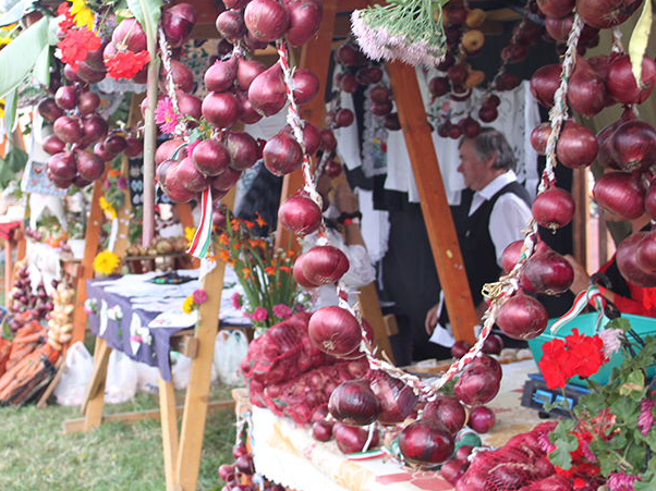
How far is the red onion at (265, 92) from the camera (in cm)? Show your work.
Edge pixels: (274, 64), (274, 114)
Actual span ≈ 8.8 cm
Apparent span = 114 - 64 = 50 px
Focal length ≈ 710 px
Depth = focal length * actual span / apparent span = 710 * 8.8 / 50 = 125.0 cm
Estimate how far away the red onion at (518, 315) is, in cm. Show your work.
Edge pixels: (505, 301), (539, 334)
Actual span ≈ 7.7 cm
Apparent span = sqrt((539 - 505)^2 + (334 - 301)^2) = 47 px
Depth = focal length * actual span / apparent span = 710 * 7.7 / 47 = 116.3 cm
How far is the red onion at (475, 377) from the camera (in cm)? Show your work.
Edge pixels: (478, 356), (478, 406)
Actual span ≈ 8.6 cm
Apparent span = 406 - 356 = 50 px
Depth = focal length * actual span / apparent span = 710 * 8.6 / 50 = 122.1 cm
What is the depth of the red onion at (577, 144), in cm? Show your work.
Edge pixels: (571, 120), (571, 167)
Actual span ≈ 7.6 cm
Apparent span = 167 - 120 = 47 px
Depth = focal length * actual span / apparent span = 710 * 7.6 / 47 = 114.8 cm
